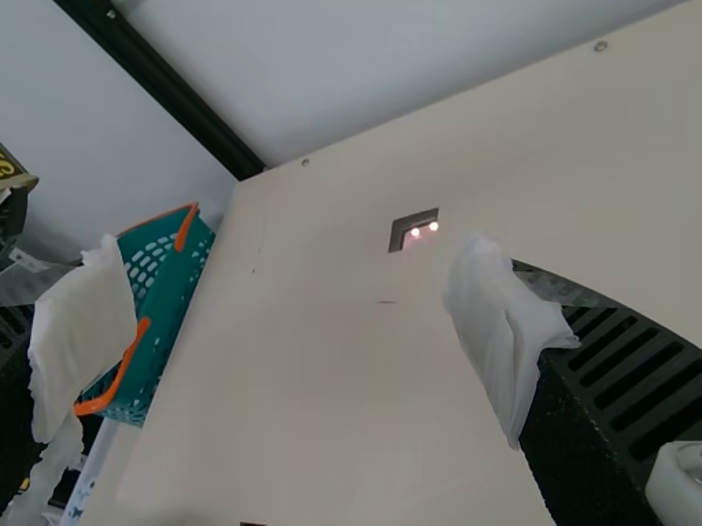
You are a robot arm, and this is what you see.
How far is the surface at 573,278 from me, looking through this camera? No need to be exact. Reply in plain English. Answer: Close to 49 centimetres.
Find the distance between the surface at 443,522 and the camera. No need to be exact. Reply in plain English. Answer: It's 43 centimetres away.
Find the depth of the surface at 494,482. No need to be exact. Reply in plain English. Answer: Its depth is about 43 centimetres.
Please compute the straight-line distance between the surface at 128,225 and the surface at 443,522. No need to be exact. Reply in plain English. Answer: About 105 centimetres, straight-line.
between the surface at 277,470 and the surface at 128,225 which is further from camera
Reply in plain English. Answer: The farther one is the surface at 128,225.
which is nearer, the surface at 74,0 or the surface at 407,382
Reply in plain English. Answer: That would be the surface at 407,382.
Estimate the distance that separates the surface at 573,278 and the surface at 407,382. No need to be exact. Reply in plain English. Answer: approx 18 centimetres
